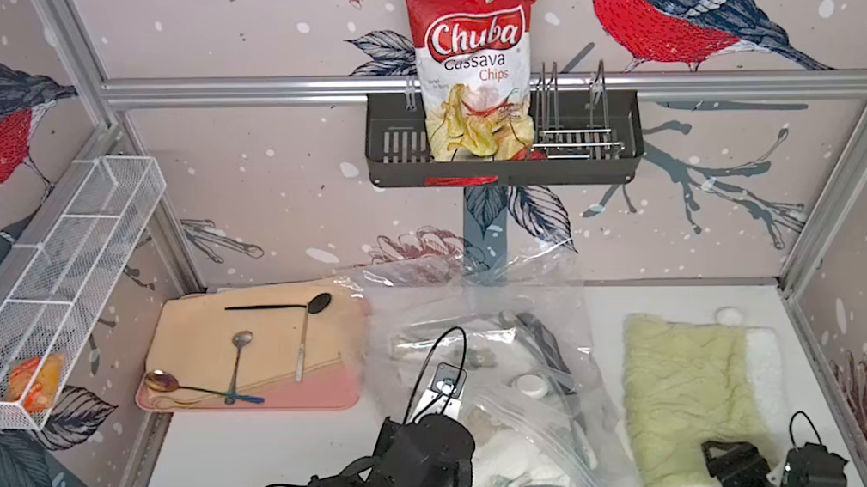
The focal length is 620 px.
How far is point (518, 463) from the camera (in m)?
0.858
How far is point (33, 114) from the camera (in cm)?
83.7
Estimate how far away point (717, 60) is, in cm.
95.9
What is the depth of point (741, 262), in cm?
125.3
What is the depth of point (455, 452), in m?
0.546
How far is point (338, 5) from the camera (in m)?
0.887
